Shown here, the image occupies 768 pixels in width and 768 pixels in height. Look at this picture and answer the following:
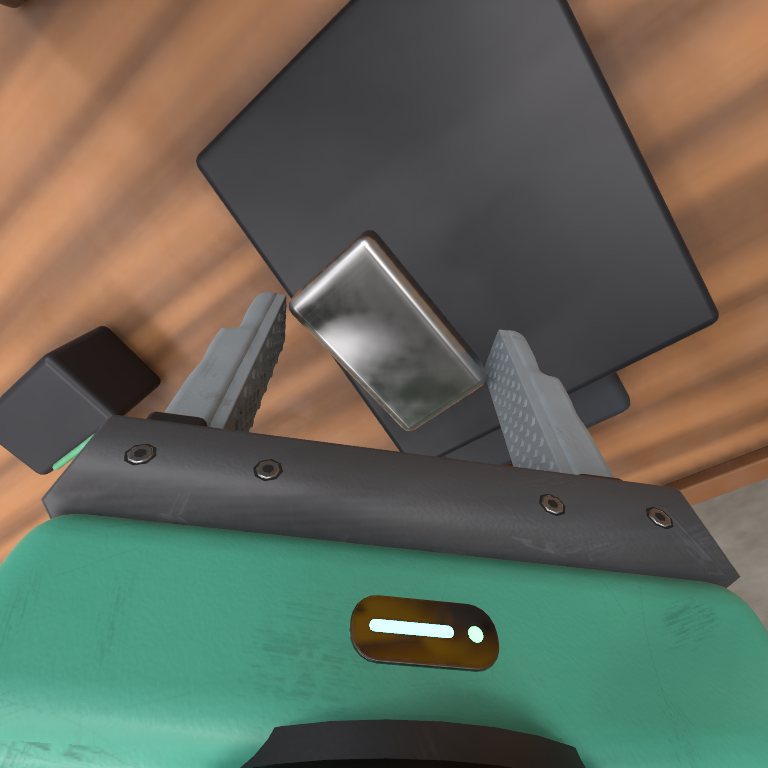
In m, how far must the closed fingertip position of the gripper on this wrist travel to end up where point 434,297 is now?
0.094

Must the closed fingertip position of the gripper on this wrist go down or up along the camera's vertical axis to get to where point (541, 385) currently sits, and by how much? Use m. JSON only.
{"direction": "down", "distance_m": 0.019}

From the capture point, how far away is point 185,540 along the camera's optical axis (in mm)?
59

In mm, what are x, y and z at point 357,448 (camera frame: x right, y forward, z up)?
(-5, 79, -12)

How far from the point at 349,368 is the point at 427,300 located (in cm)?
3.8

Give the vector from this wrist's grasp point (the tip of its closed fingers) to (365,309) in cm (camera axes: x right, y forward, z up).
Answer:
(-0.9, -1.7, 0.7)

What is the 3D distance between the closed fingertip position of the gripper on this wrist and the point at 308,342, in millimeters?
159

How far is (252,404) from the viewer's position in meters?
0.123

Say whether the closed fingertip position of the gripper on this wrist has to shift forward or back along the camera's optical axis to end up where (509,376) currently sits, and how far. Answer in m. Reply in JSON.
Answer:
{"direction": "back", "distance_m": 0.020}

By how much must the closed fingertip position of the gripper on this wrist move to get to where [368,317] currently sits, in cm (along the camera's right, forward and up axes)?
(-0.8, -1.6, 0.4)

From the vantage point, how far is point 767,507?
136.6 centimetres

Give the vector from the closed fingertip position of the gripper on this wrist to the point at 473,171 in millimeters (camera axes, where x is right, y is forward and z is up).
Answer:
(44, 58, 92)

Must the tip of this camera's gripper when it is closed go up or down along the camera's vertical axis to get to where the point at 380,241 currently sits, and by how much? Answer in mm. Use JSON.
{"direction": "up", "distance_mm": 29}

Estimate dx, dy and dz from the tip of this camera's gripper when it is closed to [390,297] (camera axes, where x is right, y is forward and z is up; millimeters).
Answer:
(0, -20, 10)

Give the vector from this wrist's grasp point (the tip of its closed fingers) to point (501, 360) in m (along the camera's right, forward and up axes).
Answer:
(0.040, -0.011, -0.011)

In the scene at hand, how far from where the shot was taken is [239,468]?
7.1 centimetres

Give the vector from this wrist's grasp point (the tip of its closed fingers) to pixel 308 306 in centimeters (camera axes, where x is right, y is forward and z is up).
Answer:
(-2.9, -1.6, 0.8)

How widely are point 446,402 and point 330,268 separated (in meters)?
0.065

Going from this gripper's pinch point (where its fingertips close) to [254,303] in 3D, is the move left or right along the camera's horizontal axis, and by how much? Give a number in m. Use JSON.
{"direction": "left", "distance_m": 0.047}

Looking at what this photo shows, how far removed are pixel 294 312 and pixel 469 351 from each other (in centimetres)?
6.5
